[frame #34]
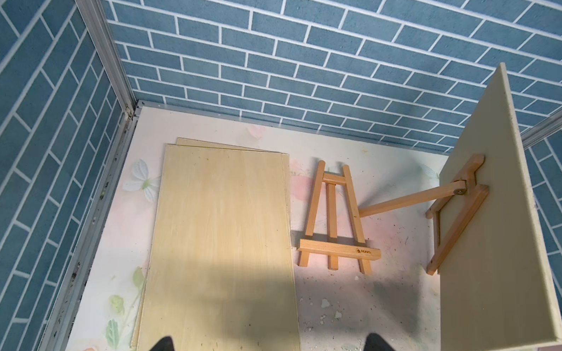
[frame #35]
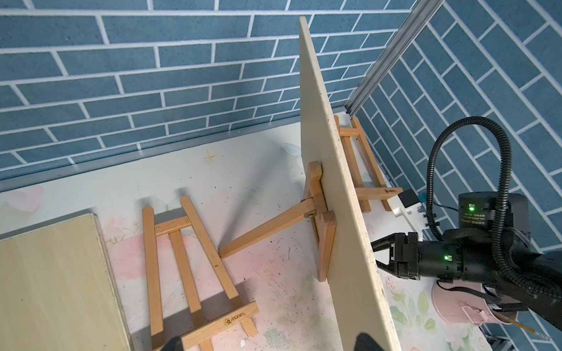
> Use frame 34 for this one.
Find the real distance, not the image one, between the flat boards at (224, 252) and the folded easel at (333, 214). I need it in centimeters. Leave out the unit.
28.3
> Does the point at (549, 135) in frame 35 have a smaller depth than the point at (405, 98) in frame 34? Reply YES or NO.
YES
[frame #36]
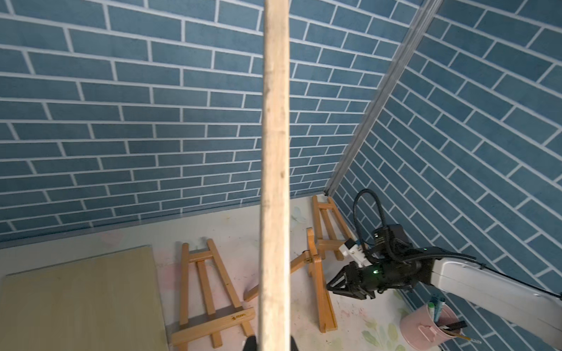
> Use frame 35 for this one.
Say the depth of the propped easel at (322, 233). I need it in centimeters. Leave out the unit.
31.5
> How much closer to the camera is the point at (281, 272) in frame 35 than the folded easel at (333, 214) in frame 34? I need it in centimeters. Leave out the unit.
12.6
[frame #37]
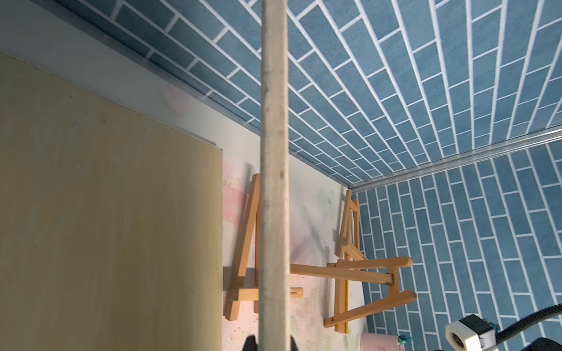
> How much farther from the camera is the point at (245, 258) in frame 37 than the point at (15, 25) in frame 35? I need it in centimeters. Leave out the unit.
17.1
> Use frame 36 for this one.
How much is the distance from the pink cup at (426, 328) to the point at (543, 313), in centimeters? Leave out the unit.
37.1
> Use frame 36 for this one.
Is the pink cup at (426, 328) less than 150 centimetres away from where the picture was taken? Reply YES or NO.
YES
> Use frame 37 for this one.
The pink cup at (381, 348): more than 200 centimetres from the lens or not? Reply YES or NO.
NO
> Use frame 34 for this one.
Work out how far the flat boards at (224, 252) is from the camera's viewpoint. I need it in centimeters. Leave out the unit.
49.8
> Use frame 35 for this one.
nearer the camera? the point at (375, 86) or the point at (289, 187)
point at (289, 187)
